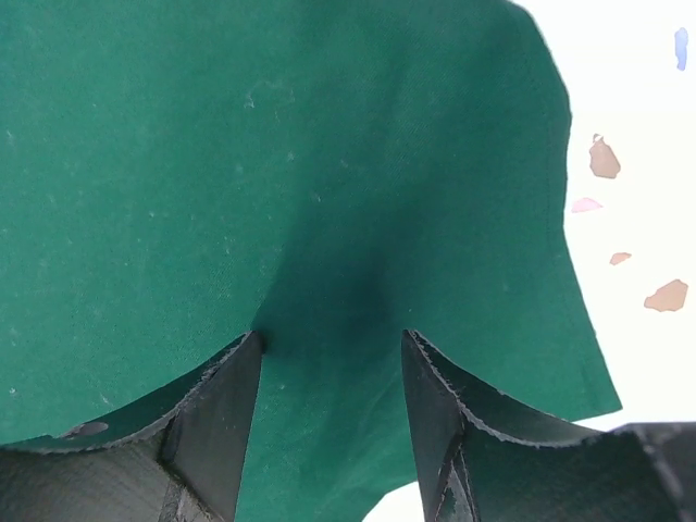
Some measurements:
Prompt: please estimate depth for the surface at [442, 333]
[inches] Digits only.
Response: 6.8

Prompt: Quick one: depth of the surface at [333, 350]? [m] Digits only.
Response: 0.157

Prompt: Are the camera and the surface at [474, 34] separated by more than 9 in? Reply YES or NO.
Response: NO

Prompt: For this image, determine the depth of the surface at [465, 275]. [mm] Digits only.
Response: 165

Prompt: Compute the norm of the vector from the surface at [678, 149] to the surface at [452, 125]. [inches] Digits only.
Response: 4.2

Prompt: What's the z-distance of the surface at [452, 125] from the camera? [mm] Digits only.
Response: 131

